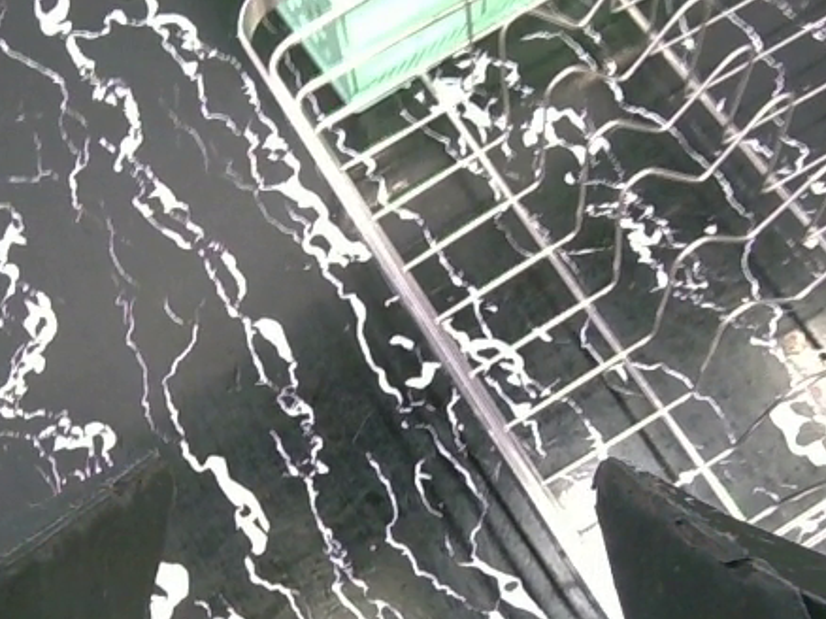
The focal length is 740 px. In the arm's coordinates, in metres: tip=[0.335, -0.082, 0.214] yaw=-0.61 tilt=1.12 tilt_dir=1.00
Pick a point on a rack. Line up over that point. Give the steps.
Rack: pixel (679, 219)
Going straight down, the gripper lands at: (420, 526)
Error right in the picture ≈ 0.132 m
Error up in the picture ≈ 0.153 m
Picture right, in the arm's axes = (cos(yaw), sin(yaw)) = (cos(-0.61), sin(-0.61)) = (0.820, -0.573)
Picture up, in the arm's axes = (-sin(yaw), cos(yaw)) = (0.573, 0.820)
Move = error right · picture right + error up · picture up = 0.132 · (0.820, -0.573) + 0.153 · (0.573, 0.820) = (0.196, 0.050) m
Goal = tip + move = (0.335, -0.082) + (0.196, 0.050) = (0.531, -0.032) m
Length of the move = √(0.196² + 0.050²) = 0.202 m
Already lined up (within 0.02 m)? 0.202 ≥ 0.02, so no
